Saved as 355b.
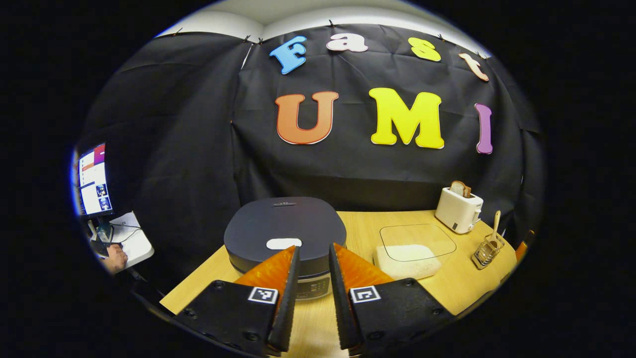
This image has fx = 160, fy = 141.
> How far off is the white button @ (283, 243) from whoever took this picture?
about 7.5in
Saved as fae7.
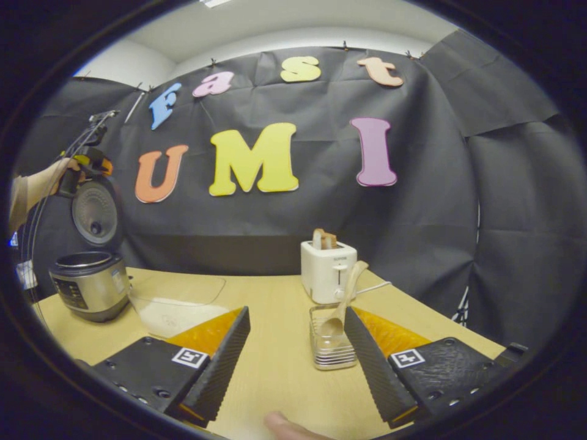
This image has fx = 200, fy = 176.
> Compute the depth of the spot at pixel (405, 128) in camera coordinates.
about 25.4in
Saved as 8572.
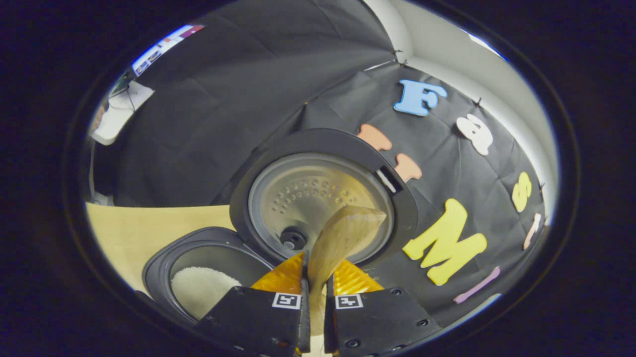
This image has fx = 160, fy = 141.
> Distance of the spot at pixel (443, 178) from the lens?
about 20.1in
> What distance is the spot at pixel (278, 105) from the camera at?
about 24.2in
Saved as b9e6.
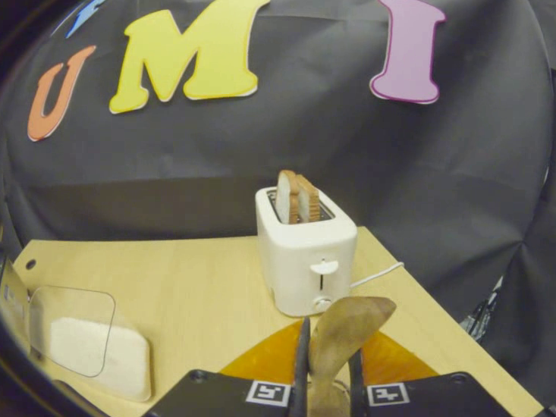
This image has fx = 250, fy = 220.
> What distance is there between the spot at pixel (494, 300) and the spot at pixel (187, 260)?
about 34.1in
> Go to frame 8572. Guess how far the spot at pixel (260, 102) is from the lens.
about 22.1in
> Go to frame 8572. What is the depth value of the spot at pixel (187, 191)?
about 26.4in
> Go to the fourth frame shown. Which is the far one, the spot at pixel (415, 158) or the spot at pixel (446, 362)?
the spot at pixel (415, 158)
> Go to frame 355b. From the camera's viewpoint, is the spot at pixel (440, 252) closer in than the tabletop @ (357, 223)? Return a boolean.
true
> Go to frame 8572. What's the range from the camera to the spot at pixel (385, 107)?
about 25.3in
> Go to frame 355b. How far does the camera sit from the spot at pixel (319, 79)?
about 24.6in
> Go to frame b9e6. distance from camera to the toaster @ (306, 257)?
about 12.0in
